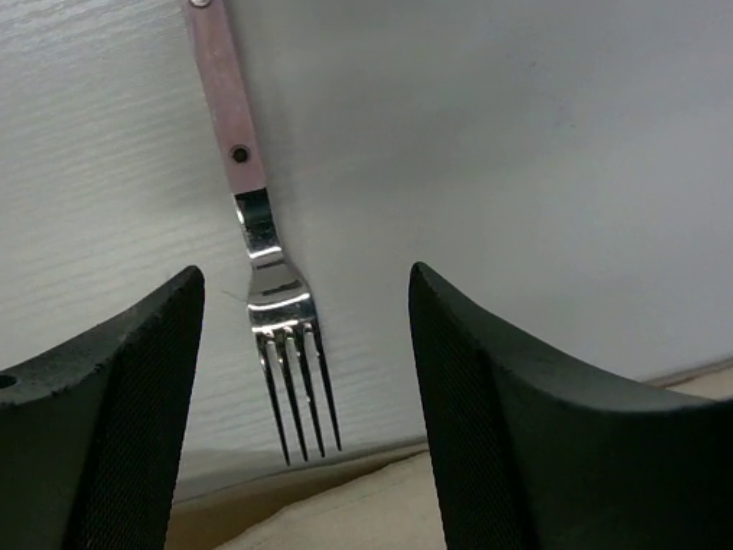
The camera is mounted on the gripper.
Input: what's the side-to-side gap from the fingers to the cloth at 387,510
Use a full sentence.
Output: I need to move sideways to line up with the cloth at 387,510, and the move is 1.4 inches to the right.
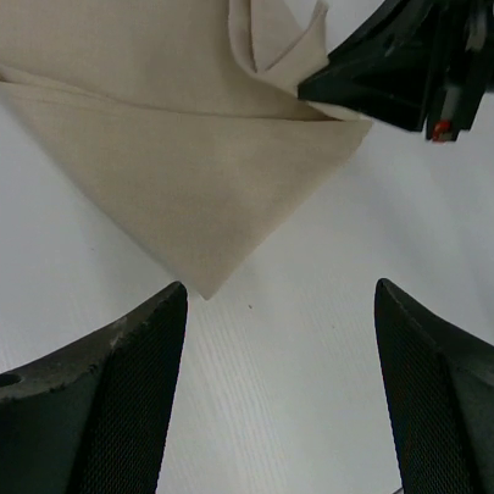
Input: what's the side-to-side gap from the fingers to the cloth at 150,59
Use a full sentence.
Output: I need to move sideways to line up with the cloth at 150,59, and the move is 4.3 inches to the left.
